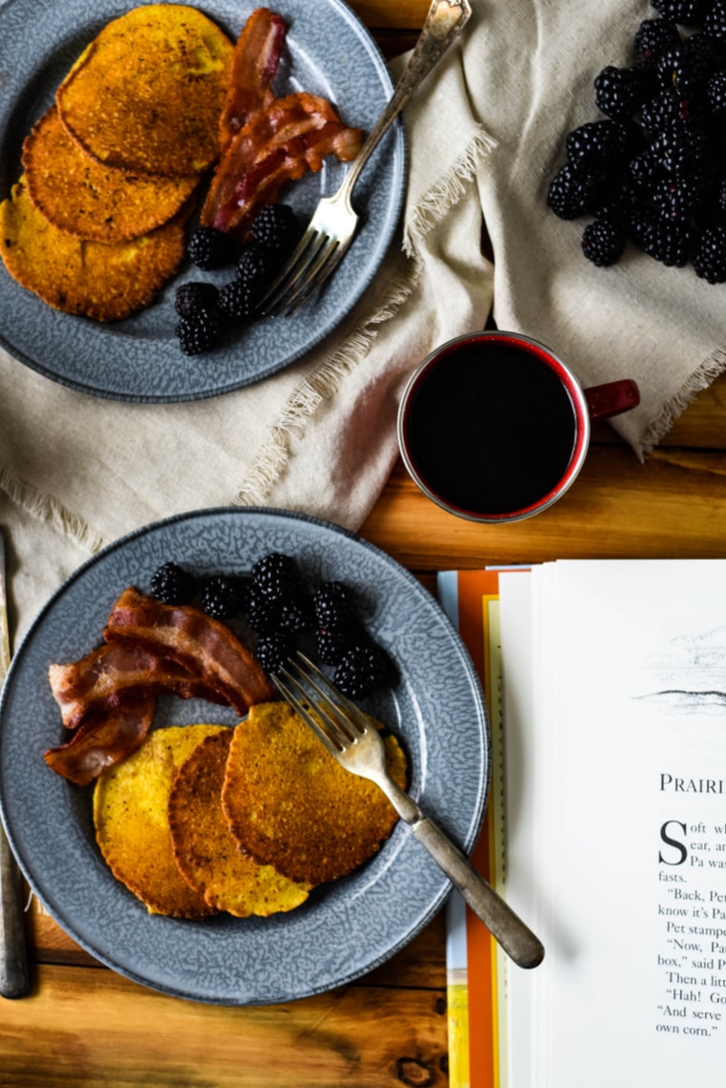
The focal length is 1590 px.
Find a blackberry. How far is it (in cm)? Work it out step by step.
Pixel: (671, 110)
Edge pixels: (640, 117), (700, 103)
Size in the image = √((700 − 640)² + (117 − 103)²) = 62 px
Physical size ≈ 2.9 cm
Distance from the camera = focal length × physical size / size in the image = 1590 × 2.9 / 62 = 74.4 cm
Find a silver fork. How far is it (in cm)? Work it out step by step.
Pixel: (373, 766)
Edge pixels: (289, 662), (536, 967)
Size in the image = √((536 − 289)² + (967 − 662)²) = 392 px
Physical size ≈ 18.3 cm
Distance from the camera = focal length × physical size / size in the image = 1590 × 18.3 / 392 = 74.2 cm
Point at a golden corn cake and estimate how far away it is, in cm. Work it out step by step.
Pixel: (148, 821)
Edge pixels: (148, 736), (150, 912)
Size in the image = √((150 − 148)² + (912 − 736)²) = 176 px
Physical size ≈ 8.4 cm
Distance from the camera = focal length × physical size / size in the image = 1590 × 8.4 / 176 = 75.9 cm
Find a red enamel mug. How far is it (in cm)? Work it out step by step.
Pixel: (499, 425)
Edge pixels: (398, 445), (638, 397)
Size in the image = √((638 − 398)² + (445 − 397)²) = 245 px
Physical size ≈ 11.4 cm
Distance from the camera = focal length × physical size / size in the image = 1590 × 11.4 / 245 = 74.0 cm
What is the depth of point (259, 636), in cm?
75.8
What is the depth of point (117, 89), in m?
0.769
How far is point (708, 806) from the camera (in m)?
0.754
